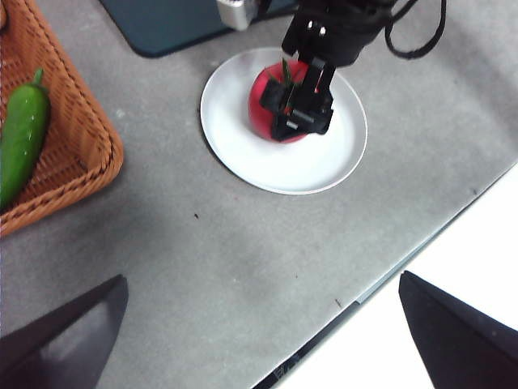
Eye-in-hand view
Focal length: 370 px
Query: Someone named the side of the green pepper at pixel [21, 134] that the tomato at pixel [261, 113] is on and got it right. Which side did they name, right or left?
[A] left
[B] right
Result: B
Query: If you number the objects in this photo along a horizontal line so that the tomato at pixel [261, 113] gets a smaller number than the green pepper at pixel [21, 134], do you start counting from the right or left?
[A] left
[B] right
Result: B
